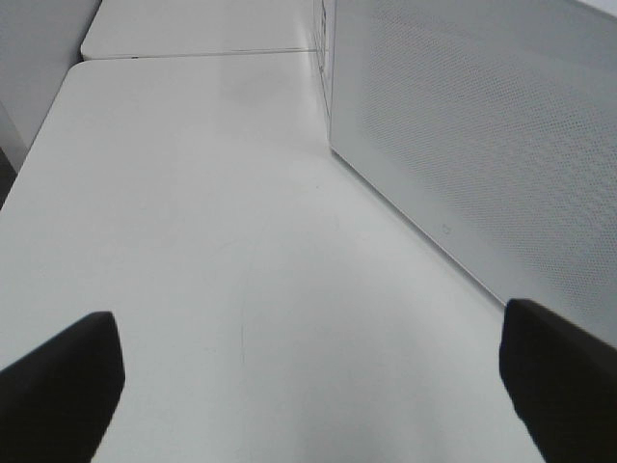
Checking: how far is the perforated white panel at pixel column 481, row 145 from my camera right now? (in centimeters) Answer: 35.1 centimeters.
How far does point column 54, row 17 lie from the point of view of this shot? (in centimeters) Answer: 63.2 centimeters.
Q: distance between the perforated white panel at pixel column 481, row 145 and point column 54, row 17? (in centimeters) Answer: 57.7 centimeters.
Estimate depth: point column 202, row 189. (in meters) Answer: 0.510 meters.
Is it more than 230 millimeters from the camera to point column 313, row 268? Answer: Yes.
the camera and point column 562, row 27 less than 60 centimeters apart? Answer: Yes.
